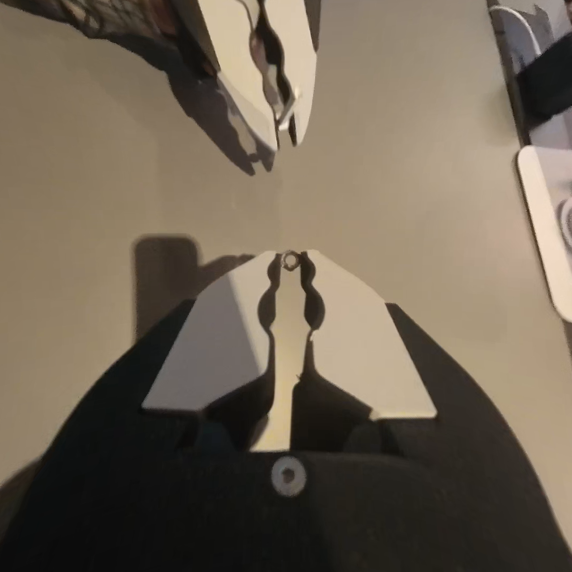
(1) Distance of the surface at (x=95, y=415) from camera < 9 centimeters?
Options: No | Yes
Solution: Yes
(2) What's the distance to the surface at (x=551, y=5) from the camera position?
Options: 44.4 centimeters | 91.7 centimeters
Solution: 44.4 centimeters
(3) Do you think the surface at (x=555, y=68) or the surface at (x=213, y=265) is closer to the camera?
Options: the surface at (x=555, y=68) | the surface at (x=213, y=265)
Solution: the surface at (x=213, y=265)
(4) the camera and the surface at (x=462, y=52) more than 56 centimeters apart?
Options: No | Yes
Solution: No
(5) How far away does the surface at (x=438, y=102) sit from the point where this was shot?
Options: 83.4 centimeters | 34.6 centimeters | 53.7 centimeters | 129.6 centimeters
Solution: 34.6 centimeters
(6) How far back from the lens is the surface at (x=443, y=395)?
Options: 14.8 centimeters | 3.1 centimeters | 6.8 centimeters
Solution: 6.8 centimeters
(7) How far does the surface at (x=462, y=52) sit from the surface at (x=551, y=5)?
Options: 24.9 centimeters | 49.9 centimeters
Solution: 24.9 centimeters
